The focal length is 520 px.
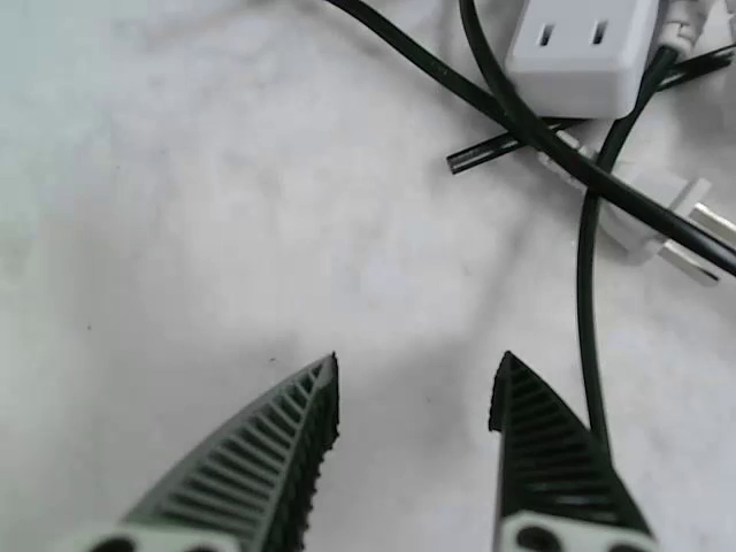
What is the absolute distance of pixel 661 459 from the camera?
118mm

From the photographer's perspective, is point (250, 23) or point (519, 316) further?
point (250, 23)

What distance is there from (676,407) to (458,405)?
0.161ft

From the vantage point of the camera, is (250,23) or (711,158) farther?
(250,23)

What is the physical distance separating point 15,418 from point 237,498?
97mm

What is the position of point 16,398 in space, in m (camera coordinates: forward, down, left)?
(0.144, 0.034, 0.098)

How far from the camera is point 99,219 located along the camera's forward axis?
148 mm

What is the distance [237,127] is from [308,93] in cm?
2.2

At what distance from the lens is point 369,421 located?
12.9cm

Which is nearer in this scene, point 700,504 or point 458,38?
point 700,504

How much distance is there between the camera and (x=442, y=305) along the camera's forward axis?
0.13m

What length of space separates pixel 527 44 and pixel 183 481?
11.9 cm

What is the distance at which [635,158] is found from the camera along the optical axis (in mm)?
127

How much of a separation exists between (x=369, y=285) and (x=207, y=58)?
81mm

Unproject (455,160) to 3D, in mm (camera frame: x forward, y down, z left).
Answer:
(131, -30, -22)

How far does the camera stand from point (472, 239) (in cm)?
13.1

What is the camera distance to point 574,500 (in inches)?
3.23

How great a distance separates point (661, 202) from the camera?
0.399 feet

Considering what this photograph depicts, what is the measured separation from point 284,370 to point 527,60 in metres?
0.10

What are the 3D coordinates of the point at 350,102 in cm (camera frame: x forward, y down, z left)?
(14.0, -4.7, 0.5)

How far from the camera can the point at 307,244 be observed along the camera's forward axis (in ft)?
0.45
